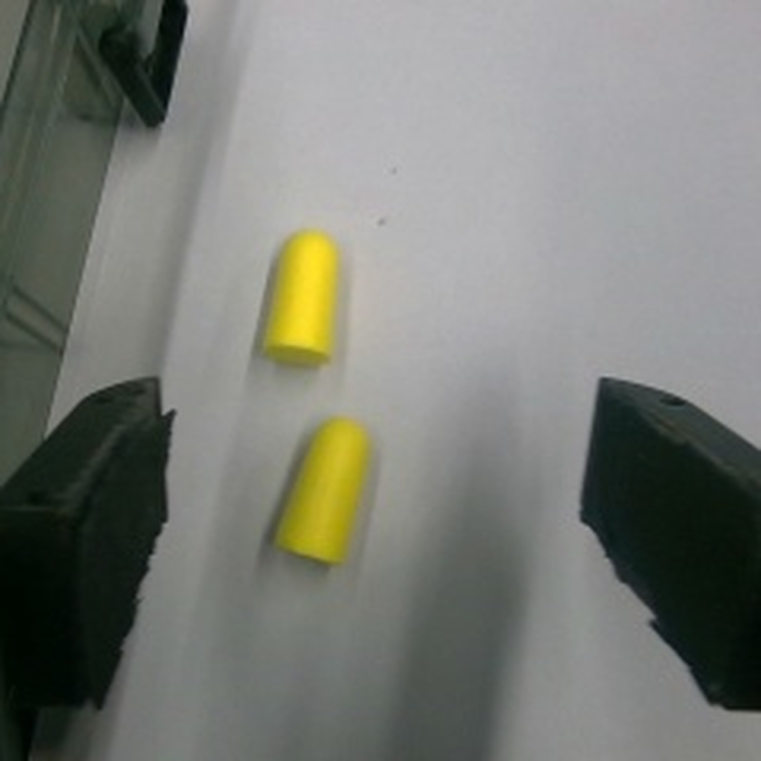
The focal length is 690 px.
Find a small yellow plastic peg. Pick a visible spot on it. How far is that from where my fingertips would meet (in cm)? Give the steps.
Where the fingertips would meet: at (375, 426), depth ~ 11.4 cm
Small yellow plastic peg: at (318, 518), depth ~ 11.4 cm
Forward = object depth - fingertip depth = 11.4 - 11.4 = 0.0 cm
Right of the fingertips ~ -0.9 cm
Down from the fingertips ~ 1.5 cm
Straight-line distance = sqrt(forward**2 + right**2 + down**2) = sqrt(0.0**2 + (-0.9)**2 + 1.5**2) = 1.7 cm
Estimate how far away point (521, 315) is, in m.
0.133
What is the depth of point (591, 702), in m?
0.119
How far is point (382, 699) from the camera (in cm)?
12.0
